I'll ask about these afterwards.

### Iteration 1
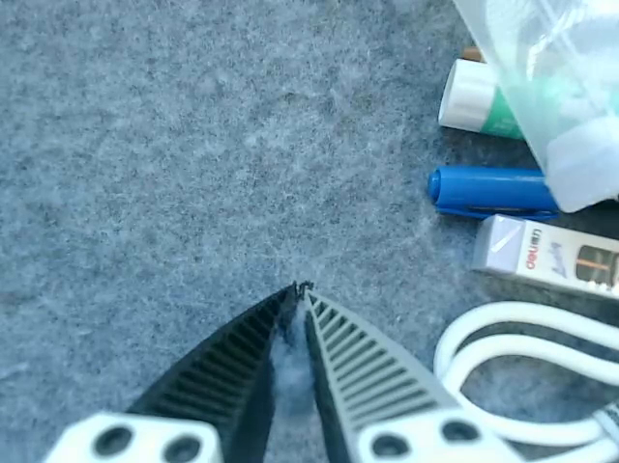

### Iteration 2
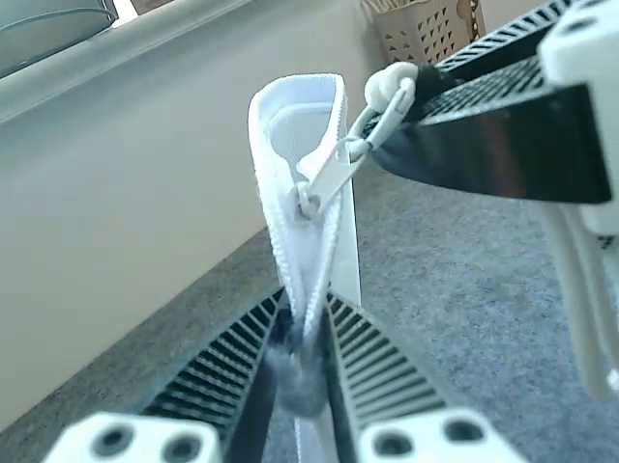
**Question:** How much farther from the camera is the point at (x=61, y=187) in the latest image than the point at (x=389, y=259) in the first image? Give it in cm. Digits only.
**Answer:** 29.0

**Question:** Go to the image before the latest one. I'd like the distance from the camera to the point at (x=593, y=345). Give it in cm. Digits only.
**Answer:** 13.2

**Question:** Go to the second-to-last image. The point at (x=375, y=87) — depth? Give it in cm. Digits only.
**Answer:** 14.3

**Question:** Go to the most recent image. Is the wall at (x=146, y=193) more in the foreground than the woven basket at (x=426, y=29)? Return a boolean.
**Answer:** True

